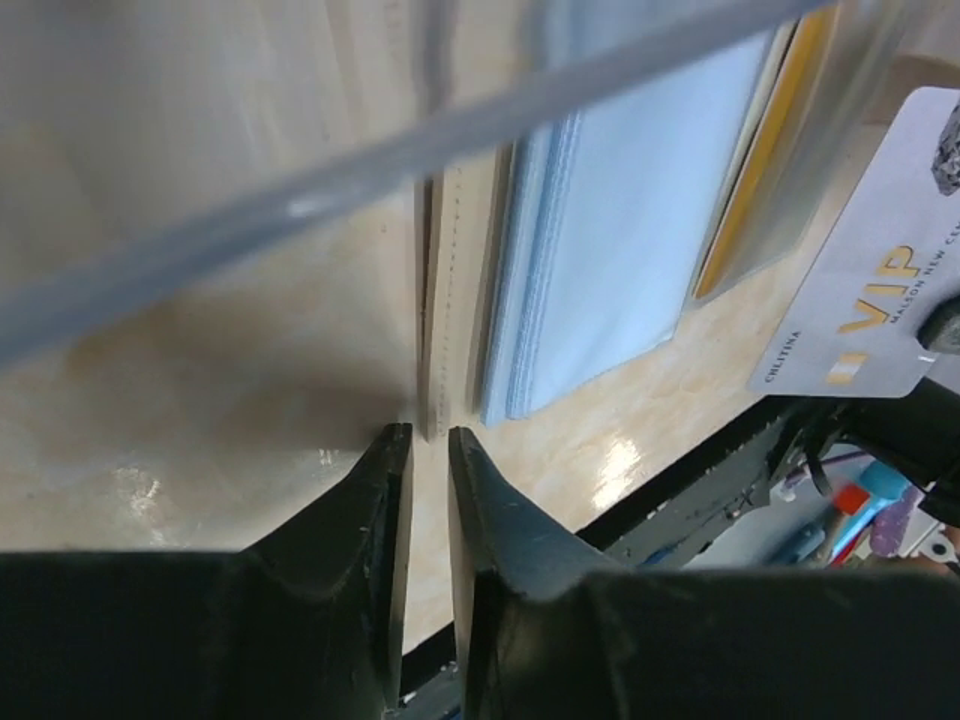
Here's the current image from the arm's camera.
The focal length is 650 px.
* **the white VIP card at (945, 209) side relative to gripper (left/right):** right
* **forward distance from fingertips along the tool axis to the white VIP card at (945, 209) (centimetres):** 4.5
